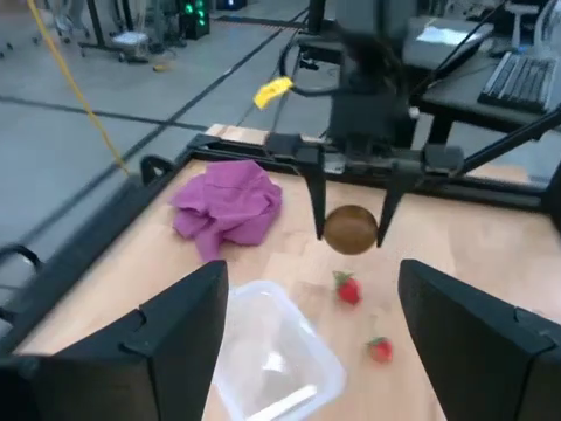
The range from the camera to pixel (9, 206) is 81 in.
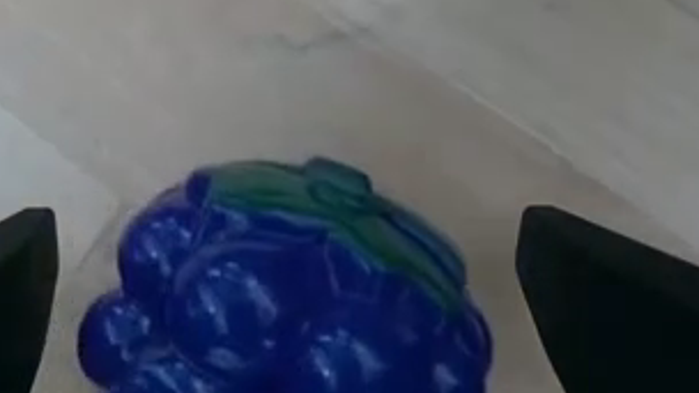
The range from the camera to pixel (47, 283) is 4 in.
